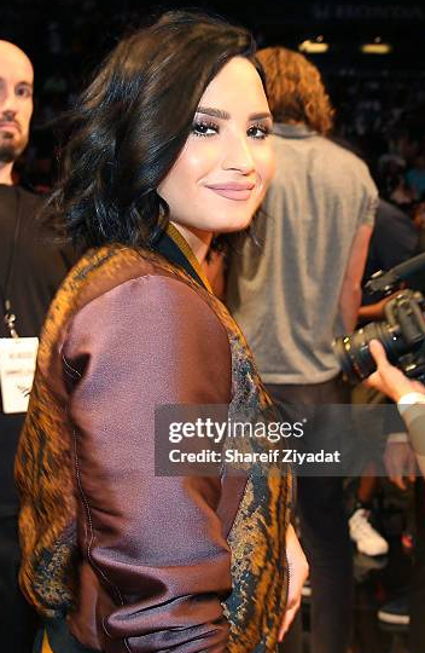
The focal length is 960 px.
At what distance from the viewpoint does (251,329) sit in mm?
2181

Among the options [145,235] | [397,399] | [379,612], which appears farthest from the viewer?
[379,612]

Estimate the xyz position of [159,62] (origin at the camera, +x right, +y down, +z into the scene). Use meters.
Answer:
(-0.05, -0.27, 0.97)

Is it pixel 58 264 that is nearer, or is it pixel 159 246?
pixel 159 246

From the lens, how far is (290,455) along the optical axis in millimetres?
1112

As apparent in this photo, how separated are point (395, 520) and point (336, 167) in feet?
4.47

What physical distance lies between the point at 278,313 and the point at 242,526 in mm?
1254

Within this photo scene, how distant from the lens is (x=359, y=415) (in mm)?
1989

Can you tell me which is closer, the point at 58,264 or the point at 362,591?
the point at 58,264

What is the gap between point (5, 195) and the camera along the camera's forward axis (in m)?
1.96

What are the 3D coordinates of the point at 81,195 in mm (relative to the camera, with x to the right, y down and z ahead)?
(-141, -141, 1033)

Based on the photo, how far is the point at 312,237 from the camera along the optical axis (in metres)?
2.17

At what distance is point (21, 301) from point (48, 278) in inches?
3.6

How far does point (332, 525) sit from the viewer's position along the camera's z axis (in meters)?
2.19

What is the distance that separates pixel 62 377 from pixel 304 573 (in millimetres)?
443

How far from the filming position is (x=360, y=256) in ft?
7.30

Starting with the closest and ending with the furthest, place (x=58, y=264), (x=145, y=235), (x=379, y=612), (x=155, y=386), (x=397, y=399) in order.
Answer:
(x=155, y=386), (x=145, y=235), (x=397, y=399), (x=58, y=264), (x=379, y=612)

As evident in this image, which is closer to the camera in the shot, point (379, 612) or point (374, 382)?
point (374, 382)

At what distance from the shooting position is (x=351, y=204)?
217cm

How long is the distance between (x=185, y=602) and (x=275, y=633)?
0.23 metres

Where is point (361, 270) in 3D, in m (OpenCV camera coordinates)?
(0.35, -0.13, 2.23)

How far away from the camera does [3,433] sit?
1.76 m

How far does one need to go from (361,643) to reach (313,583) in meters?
0.30
